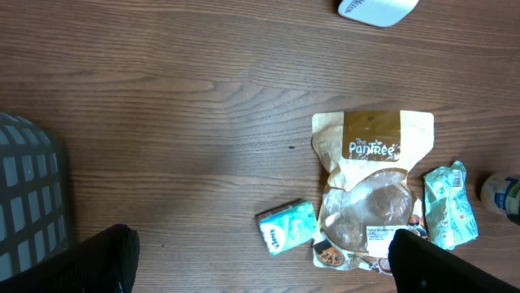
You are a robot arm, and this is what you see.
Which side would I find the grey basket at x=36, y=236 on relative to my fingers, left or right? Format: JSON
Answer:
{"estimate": "left"}
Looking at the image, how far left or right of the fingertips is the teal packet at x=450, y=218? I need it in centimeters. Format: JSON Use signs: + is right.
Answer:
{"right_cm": 28.2}
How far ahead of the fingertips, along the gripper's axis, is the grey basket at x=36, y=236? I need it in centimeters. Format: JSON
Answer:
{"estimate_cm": 10.2}
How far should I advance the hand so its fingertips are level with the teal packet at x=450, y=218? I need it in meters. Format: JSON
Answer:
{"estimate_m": 0.234}
